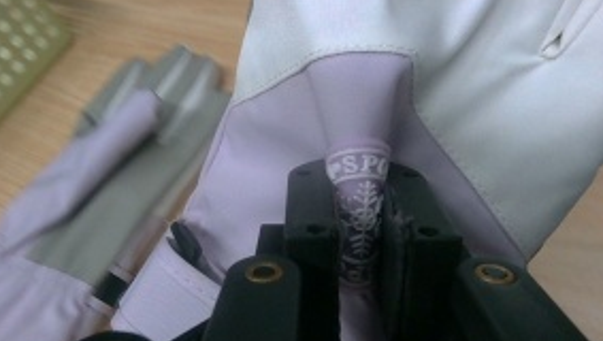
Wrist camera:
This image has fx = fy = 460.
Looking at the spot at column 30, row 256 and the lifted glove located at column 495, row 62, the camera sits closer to the lifted glove located at column 495, row 62.
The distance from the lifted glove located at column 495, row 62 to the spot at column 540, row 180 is 3 cm.
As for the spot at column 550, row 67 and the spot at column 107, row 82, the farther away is the spot at column 107, row 82.
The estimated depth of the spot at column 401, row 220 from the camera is 8 cm.
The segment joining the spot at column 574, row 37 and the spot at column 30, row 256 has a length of 29 cm.
